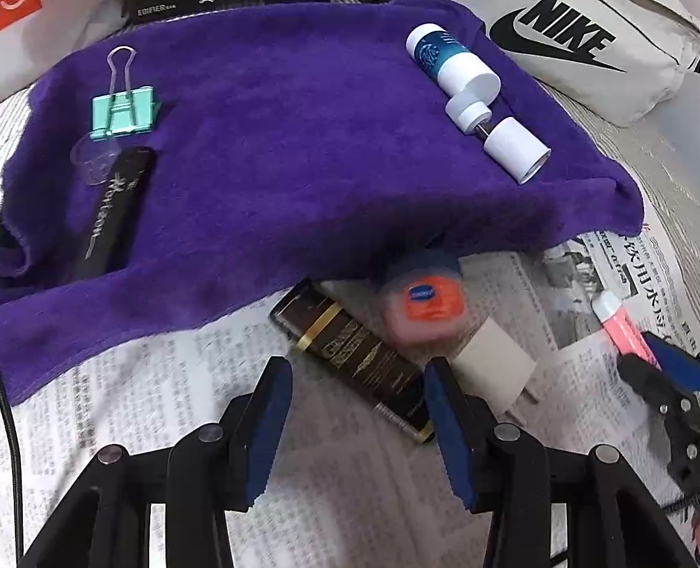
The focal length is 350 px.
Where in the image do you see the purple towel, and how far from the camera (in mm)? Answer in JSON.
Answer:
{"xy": [278, 132], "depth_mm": 175}

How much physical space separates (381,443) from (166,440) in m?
0.081

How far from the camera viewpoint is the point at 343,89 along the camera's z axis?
0.201 m

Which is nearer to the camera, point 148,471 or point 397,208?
point 148,471

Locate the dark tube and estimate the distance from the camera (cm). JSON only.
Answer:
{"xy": [358, 357], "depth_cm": 12.5}

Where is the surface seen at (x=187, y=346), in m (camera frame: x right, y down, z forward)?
(-0.064, 0.025, 0.127)

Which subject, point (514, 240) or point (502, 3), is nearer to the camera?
point (514, 240)

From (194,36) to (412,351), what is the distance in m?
0.246

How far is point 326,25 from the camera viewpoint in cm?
21.2

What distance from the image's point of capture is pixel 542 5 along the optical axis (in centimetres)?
20.1

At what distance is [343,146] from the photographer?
0.580 ft

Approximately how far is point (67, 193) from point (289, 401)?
16.0 centimetres

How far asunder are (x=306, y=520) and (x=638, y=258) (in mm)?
257

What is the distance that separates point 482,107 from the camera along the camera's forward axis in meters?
0.180

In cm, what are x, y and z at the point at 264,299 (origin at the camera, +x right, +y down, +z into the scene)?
(-3.5, 0.7, 13.9)

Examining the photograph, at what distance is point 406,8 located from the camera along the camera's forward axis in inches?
8.67

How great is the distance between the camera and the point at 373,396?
120 millimetres

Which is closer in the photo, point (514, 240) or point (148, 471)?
point (148, 471)

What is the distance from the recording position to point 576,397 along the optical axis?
0.456ft
